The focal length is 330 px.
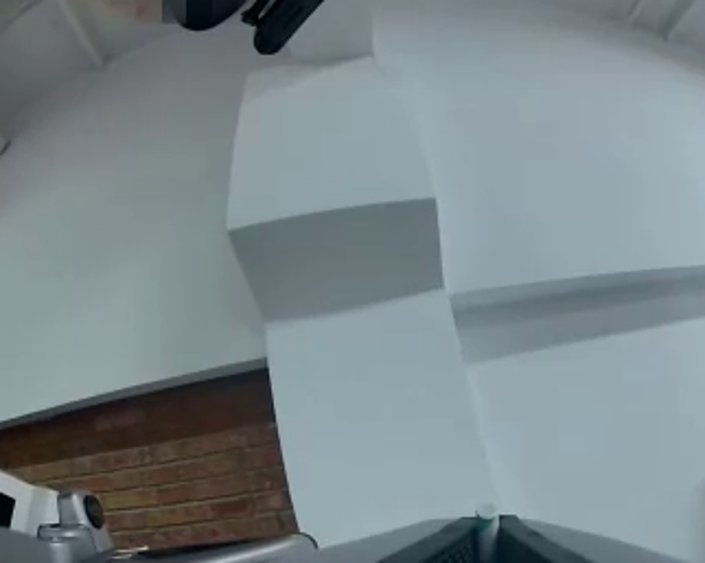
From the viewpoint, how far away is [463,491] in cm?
52.7

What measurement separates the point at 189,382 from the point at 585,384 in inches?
40.90

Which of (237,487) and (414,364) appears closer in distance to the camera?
(414,364)

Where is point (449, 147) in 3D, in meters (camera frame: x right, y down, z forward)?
(0.244, -0.376, 0.888)

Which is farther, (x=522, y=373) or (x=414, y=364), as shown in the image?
(x=522, y=373)

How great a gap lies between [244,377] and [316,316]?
319mm

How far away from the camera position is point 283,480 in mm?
770

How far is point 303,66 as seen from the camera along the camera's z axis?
84.6cm

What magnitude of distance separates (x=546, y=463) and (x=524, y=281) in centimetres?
47.7

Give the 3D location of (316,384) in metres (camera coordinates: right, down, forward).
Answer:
(-0.078, 0.199, 0.663)

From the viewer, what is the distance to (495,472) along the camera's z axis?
2.177 feet

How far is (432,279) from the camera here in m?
0.688

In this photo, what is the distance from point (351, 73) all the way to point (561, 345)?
2.923ft

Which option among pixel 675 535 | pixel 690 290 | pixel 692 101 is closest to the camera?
pixel 675 535

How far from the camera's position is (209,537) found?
74.7 centimetres

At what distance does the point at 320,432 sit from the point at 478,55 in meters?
1.297

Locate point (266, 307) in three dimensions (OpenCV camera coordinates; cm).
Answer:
(-17.9, 5.1, 72.5)

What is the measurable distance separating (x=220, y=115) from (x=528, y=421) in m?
1.303

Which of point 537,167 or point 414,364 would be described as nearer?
point 414,364

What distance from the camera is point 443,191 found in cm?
82.6

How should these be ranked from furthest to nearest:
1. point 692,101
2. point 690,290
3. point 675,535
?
point 692,101
point 690,290
point 675,535

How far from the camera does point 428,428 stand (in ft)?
1.932

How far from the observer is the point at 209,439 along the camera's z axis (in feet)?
2.764
